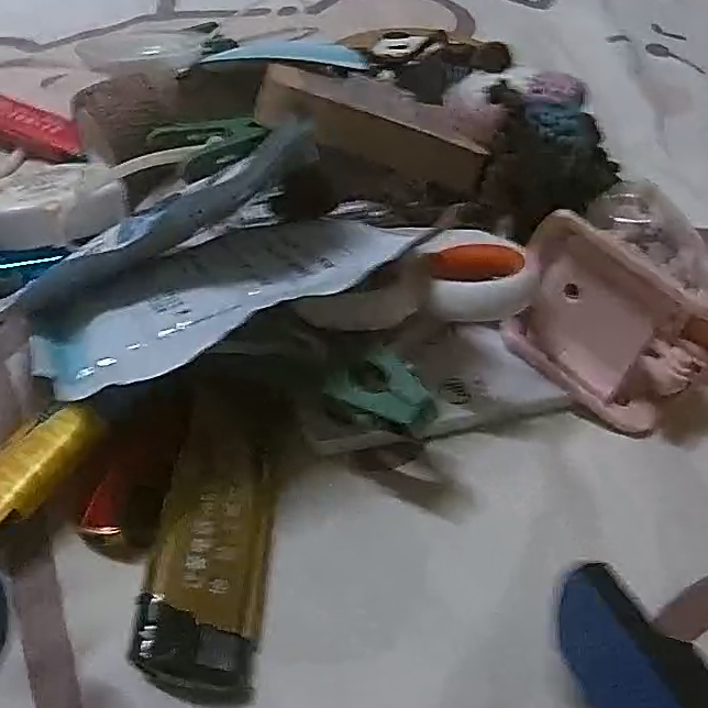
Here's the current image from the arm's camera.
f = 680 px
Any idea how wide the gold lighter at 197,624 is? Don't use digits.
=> twenty-four millimetres
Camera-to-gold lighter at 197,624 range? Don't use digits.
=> one hundred twenty-seven millimetres
